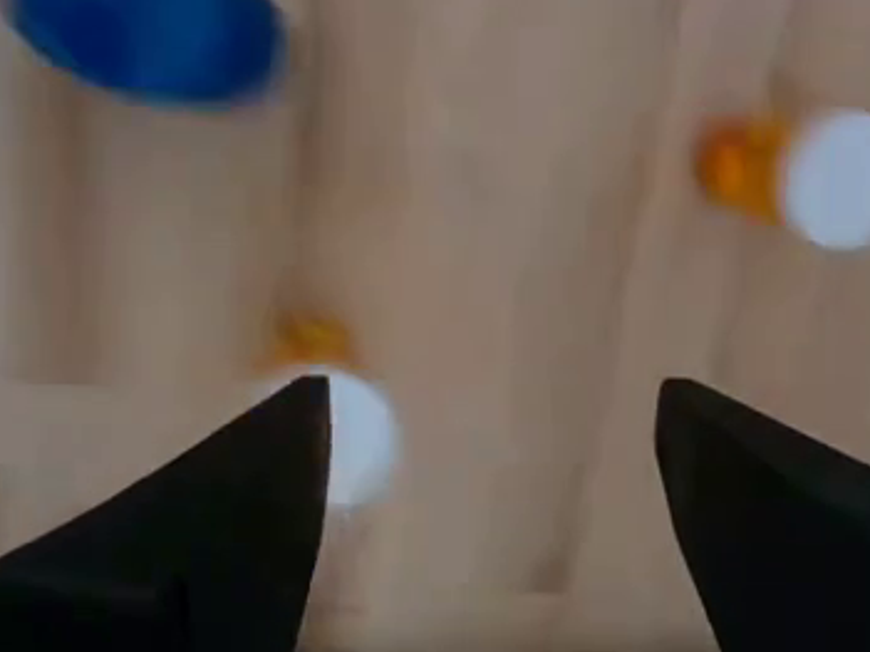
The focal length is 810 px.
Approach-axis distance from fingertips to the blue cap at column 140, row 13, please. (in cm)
9.6 cm
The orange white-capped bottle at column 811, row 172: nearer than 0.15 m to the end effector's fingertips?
No
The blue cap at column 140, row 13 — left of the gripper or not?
Yes
